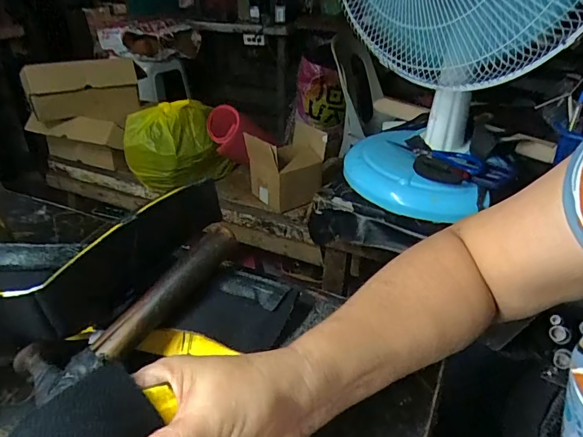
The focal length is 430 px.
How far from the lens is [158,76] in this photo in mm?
2200

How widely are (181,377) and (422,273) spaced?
19.0 cm

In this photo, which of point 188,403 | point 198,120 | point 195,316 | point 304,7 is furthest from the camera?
point 304,7

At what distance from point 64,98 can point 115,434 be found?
3.877 feet

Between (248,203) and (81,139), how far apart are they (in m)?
0.509

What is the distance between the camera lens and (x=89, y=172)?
1.280 meters

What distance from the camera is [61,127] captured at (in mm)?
1153

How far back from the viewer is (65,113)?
1200mm

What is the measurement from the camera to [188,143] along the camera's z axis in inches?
41.05

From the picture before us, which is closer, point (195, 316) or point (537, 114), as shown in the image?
point (195, 316)

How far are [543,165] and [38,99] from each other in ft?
3.880

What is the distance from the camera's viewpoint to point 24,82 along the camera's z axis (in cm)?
112.1

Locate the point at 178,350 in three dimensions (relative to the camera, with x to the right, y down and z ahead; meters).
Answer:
(-0.091, 0.106, 0.342)

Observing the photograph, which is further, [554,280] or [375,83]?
[375,83]

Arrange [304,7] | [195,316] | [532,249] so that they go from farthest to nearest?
[304,7] > [195,316] > [532,249]

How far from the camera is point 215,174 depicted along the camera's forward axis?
3.681 ft

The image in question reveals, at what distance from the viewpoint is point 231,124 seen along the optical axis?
1062 millimetres

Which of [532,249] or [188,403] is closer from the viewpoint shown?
[188,403]

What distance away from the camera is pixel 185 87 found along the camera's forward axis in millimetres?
2510

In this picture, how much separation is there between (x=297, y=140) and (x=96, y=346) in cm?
78.8

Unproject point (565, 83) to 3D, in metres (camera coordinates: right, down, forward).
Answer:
(0.498, -0.246, 0.773)

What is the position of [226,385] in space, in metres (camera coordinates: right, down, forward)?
(-0.033, 0.084, 0.213)

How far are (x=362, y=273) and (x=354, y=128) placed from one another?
0.948 metres
